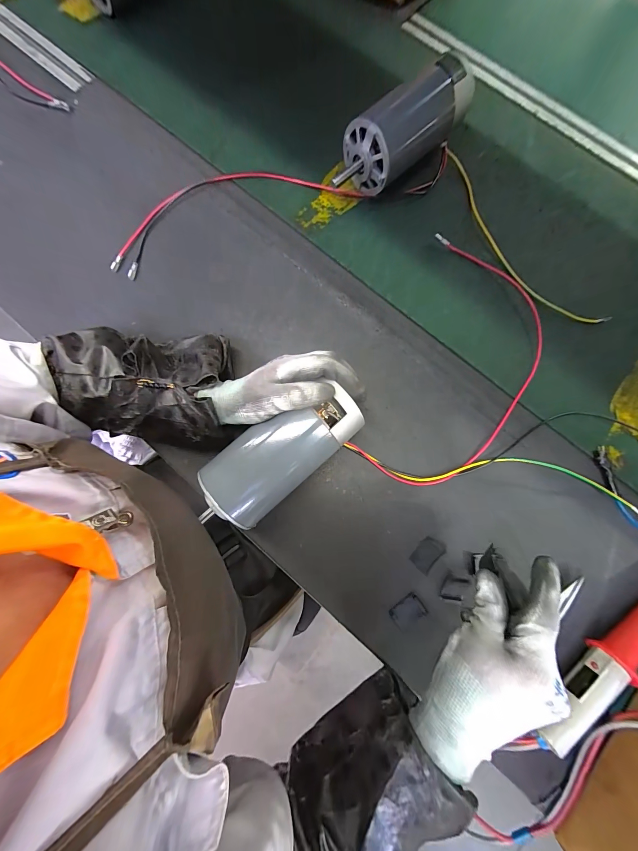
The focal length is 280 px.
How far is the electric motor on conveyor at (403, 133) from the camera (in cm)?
38.3
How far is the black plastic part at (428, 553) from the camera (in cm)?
32.7
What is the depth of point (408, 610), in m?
0.318
